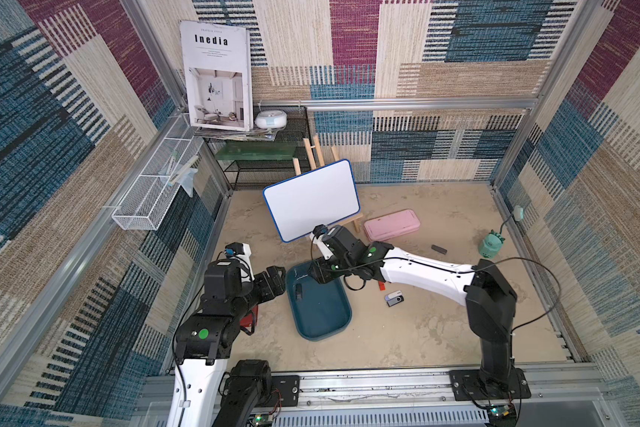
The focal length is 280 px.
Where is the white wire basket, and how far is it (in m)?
(144, 206), 0.715 m
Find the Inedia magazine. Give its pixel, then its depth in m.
(218, 57), 0.772 m
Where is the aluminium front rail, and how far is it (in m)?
(406, 398), 0.743 m
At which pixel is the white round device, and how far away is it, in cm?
(268, 118), 88.8 cm
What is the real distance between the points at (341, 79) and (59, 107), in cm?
68.4
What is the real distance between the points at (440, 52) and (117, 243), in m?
1.019
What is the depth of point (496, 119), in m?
1.040
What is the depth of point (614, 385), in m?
0.736
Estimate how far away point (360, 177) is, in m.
1.249
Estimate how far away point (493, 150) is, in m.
1.148
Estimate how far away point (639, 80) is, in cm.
64.2
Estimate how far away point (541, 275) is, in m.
0.997
